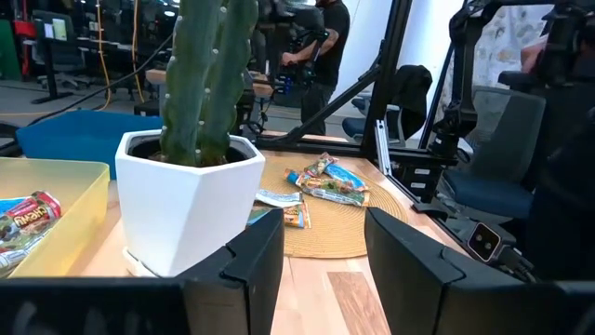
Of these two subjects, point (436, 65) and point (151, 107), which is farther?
point (436, 65)

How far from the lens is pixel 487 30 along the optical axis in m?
2.533

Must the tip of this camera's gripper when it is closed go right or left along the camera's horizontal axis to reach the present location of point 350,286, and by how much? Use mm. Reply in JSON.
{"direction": "right", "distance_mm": 52}

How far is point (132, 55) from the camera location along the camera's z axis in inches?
139.02

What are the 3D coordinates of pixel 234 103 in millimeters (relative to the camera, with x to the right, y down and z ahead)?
(-62, -63, 286)

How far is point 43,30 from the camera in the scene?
10.876ft

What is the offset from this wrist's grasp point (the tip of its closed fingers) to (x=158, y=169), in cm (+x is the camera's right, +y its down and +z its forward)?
(-13.1, -1.9, 14.7)

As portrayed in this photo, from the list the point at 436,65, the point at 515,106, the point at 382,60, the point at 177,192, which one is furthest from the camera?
the point at 436,65

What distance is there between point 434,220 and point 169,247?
456 millimetres

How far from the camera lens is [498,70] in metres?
2.384

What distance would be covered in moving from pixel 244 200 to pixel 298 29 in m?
0.356

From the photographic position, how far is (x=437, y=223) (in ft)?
1.760

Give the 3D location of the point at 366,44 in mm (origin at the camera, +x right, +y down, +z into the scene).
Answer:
(774, -1450, 3461)

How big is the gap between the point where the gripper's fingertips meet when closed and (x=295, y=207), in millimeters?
375

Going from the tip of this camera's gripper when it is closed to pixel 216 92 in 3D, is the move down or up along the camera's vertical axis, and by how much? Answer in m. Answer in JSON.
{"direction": "up", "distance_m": 0.089}

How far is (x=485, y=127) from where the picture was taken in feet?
7.082

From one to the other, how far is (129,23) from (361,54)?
8.906ft

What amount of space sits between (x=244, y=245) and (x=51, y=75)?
462.3cm

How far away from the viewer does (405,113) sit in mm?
2663

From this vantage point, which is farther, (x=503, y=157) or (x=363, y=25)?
(x=363, y=25)

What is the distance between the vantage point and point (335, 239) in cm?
44.9

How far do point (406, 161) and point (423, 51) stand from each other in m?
2.900

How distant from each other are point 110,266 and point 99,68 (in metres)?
4.205

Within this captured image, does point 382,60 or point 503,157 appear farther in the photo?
point 503,157

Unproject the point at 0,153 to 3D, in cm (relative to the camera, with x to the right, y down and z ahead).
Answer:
(-53.3, -3.0, 53.1)

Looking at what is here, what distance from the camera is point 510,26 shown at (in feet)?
7.559

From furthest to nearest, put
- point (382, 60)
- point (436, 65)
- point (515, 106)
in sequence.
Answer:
point (436, 65)
point (515, 106)
point (382, 60)
